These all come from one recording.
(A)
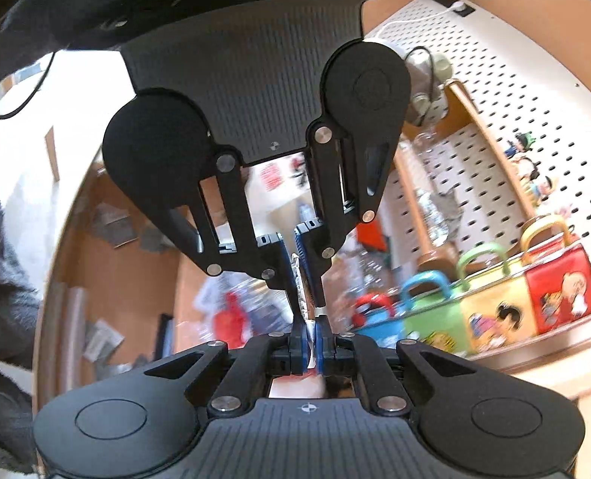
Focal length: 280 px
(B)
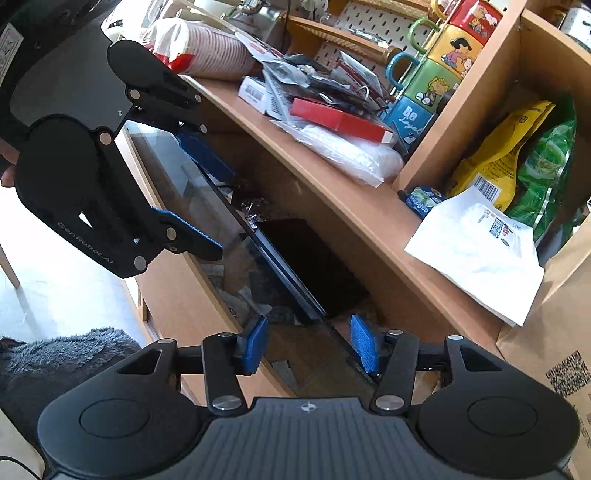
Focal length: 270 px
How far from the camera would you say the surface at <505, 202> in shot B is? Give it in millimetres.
283 millimeters
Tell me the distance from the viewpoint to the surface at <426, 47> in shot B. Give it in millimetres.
291 millimeters
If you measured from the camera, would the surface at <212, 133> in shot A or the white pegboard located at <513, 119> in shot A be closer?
The surface at <212, 133> in shot A
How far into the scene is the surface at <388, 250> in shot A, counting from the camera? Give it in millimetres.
525 millimeters
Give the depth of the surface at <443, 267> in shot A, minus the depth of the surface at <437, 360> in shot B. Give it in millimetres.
220 millimeters
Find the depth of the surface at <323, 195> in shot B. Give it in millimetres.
214 millimeters
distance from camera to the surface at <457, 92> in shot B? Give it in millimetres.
217 millimeters
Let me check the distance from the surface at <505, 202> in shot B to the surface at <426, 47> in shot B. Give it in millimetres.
255 millimeters
